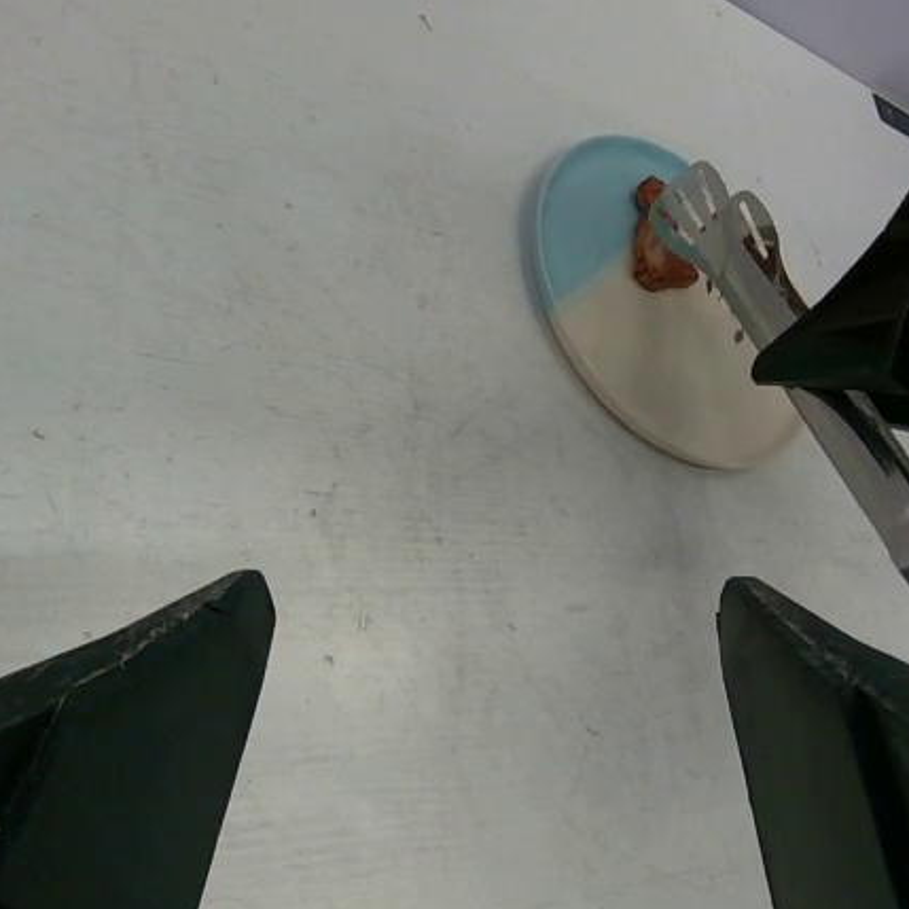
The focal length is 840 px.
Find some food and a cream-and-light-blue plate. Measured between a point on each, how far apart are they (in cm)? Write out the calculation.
Food: at (660, 270), depth ≈ 45.3 cm
Cream-and-light-blue plate: at (666, 359), depth ≈ 45.2 cm
Offset in the image plane ≈ 4.9 cm
Depth offset = 45.3 − 45.2 = 0.1 cm
Distance = √(offset in the image plane² + depth offset²) = √(4.9² + 0.1²) = 4.9 cm
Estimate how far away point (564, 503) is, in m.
0.387
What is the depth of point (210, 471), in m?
0.299
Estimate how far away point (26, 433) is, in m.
0.268
